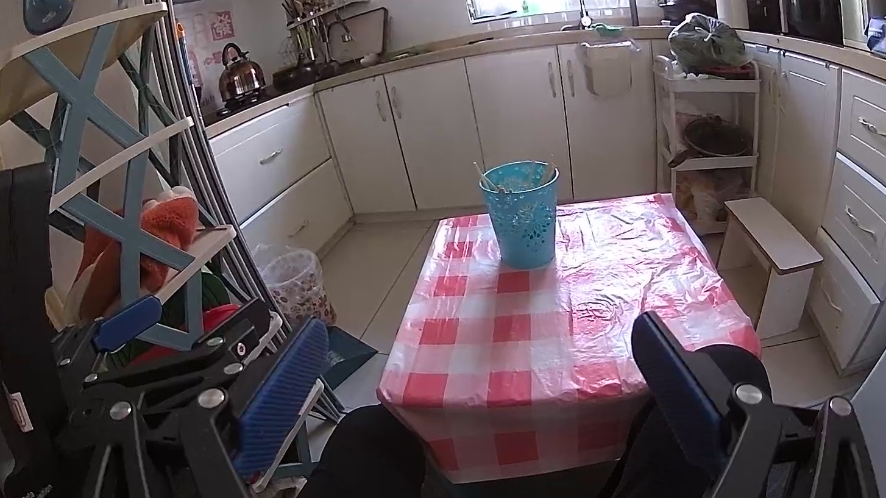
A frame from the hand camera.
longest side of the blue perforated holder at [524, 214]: 8 inches
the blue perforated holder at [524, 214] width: 5 inches
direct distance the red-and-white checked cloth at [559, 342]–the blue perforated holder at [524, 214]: 8 inches
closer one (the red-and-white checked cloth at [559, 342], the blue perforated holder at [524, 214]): the red-and-white checked cloth
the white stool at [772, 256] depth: 29 inches
